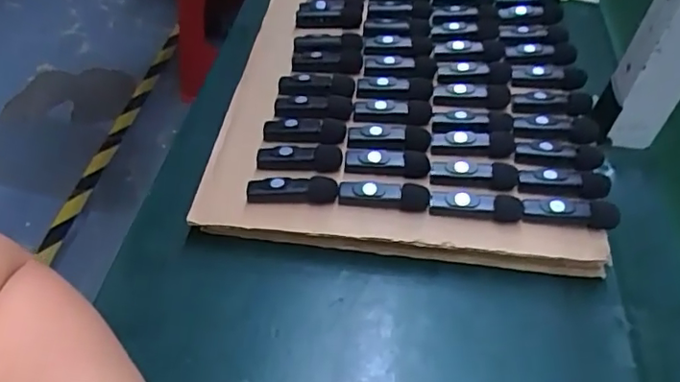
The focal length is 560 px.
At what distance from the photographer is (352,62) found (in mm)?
502

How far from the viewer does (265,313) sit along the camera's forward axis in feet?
1.24

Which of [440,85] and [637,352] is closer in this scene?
[637,352]

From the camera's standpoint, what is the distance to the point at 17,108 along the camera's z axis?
5.083 feet

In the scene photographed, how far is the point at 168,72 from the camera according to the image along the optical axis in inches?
65.33

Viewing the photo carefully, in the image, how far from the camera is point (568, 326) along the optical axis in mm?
371

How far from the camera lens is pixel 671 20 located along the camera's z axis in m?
0.39

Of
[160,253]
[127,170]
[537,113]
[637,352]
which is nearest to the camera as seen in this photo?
[637,352]

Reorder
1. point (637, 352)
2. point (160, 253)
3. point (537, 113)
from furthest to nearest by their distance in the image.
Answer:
point (537, 113), point (160, 253), point (637, 352)

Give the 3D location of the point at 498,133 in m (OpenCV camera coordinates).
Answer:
(0.125, -0.045, 0.442)

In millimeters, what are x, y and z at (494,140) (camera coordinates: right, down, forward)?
(120, -39, 437)

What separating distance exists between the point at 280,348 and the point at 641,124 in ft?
1.10

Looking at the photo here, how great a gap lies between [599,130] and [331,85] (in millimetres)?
221

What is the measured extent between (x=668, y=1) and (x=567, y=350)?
0.833 feet

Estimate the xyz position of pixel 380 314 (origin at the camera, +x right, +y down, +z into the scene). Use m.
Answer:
(0.028, 0.083, 0.380)

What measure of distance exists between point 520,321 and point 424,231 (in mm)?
86

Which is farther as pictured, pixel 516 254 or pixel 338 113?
pixel 338 113

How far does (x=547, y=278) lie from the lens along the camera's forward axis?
1.300 ft

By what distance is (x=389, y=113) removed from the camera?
46.0 cm

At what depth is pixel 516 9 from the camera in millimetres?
550

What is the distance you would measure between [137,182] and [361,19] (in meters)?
1.03

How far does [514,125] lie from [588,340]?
17.2 centimetres

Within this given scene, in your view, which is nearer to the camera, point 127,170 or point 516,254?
point 516,254
